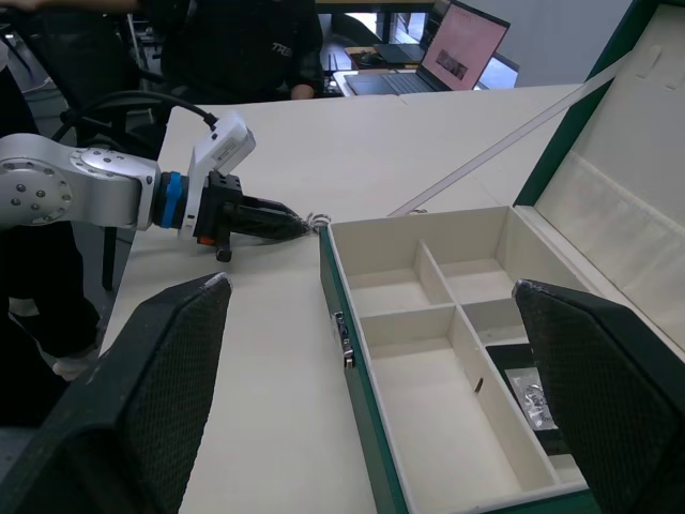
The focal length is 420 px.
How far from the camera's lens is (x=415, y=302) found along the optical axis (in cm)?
33.5

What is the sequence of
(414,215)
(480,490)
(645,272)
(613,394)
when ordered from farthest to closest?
(414,215) → (645,272) → (480,490) → (613,394)

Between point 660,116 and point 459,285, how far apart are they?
0.577 feet

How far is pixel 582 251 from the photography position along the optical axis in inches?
12.31

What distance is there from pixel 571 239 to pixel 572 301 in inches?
10.92

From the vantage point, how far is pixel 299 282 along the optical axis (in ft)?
1.184

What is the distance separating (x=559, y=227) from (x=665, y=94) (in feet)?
0.362

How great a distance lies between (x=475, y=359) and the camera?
0.268 metres

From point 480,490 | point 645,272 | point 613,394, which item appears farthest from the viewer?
point 645,272

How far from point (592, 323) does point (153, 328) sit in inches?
2.93

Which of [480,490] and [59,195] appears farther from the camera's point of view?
[59,195]

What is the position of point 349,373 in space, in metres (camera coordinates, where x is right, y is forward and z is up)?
(0.005, 0.262, -0.072)

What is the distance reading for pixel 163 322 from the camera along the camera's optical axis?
0.225 ft

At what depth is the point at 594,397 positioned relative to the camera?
0.073 m

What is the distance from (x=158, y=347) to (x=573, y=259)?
12.18 inches

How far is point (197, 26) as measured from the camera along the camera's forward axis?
0.993 m

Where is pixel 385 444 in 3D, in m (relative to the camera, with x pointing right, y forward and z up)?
(0.020, 0.189, -0.084)

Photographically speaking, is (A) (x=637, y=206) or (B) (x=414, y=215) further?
(B) (x=414, y=215)

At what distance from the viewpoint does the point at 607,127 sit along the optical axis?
301 millimetres

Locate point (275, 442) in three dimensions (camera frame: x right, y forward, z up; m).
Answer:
(-0.039, 0.250, -0.110)

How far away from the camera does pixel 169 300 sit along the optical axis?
0.247ft

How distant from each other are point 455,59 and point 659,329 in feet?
3.281

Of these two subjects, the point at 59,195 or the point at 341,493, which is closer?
the point at 341,493
